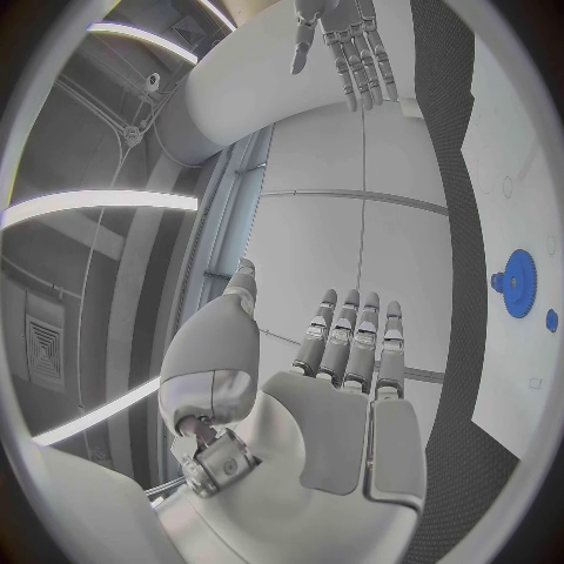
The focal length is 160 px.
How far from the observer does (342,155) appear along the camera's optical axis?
1093mm

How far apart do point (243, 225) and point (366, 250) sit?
1.479 meters

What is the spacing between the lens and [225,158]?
193.4cm

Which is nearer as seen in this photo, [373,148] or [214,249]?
[373,148]

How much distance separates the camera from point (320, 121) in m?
1.244

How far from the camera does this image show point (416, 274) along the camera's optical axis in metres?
0.771

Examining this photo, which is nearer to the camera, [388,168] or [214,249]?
[388,168]

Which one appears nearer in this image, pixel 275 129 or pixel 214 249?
pixel 275 129

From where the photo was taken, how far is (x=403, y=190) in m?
0.857

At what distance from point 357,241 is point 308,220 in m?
0.381

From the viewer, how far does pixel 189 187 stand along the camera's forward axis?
5.845 ft

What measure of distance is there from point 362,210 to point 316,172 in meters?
0.472

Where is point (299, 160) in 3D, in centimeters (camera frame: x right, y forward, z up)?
(12.8, 127.2, 88.5)

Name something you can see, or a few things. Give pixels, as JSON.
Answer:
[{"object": "knob", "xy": [517, 280]}]

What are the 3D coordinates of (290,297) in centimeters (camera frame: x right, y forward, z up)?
(4.2, 109.8, -8.0)

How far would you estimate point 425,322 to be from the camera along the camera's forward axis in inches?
27.50

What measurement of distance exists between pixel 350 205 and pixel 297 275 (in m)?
0.553

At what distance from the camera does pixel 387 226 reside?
896mm
